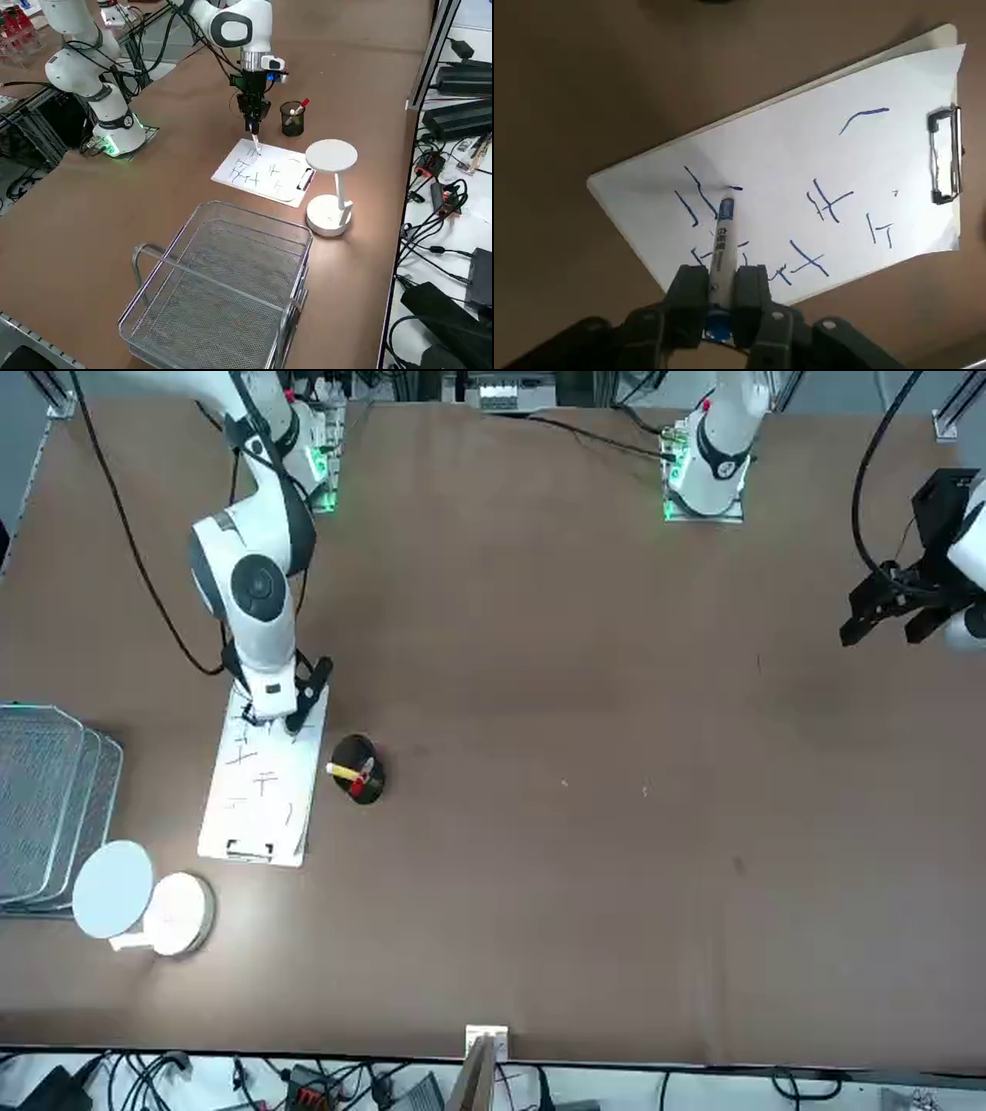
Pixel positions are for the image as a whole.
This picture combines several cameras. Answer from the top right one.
- I need the width of the dark metal clip at pixel (x=947, y=154).
A) 2.3 in B) 7.5 in C) 1.2 in D) 4.1 in
- C
- The dark metal clip at pixel (x=947, y=154) and the blue pen at pixel (x=723, y=249): which of them is farther from the lens?
A) the dark metal clip B) the blue pen
- A
- Measure the dark metal clip at pixel (x=947, y=154) to the blue pen at pixel (x=723, y=249), straight line.
A) 9.2 in B) 5.4 in
- A
